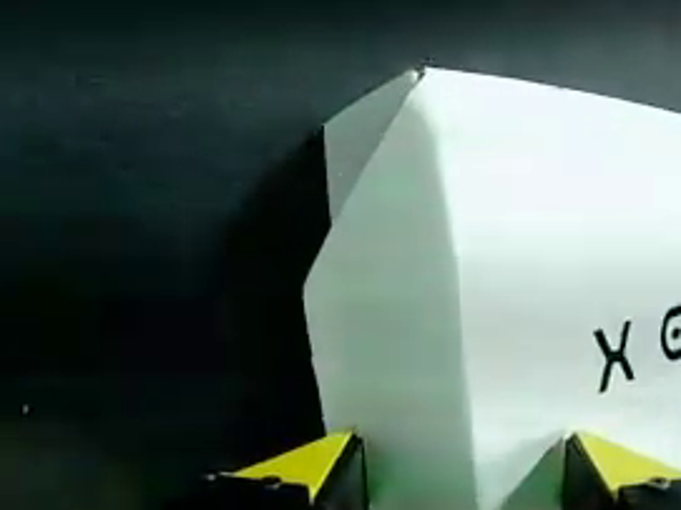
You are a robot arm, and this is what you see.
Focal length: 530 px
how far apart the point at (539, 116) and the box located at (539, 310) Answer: Straight line: 0.040 metres.
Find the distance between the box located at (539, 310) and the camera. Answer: Somewhere near 0.099 metres.
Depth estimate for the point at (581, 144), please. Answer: Estimated at 0.107 metres.
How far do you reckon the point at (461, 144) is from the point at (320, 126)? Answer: ~0.049 metres
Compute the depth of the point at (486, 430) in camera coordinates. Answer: About 0.093 metres.
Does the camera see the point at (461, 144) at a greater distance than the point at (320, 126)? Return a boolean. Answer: False
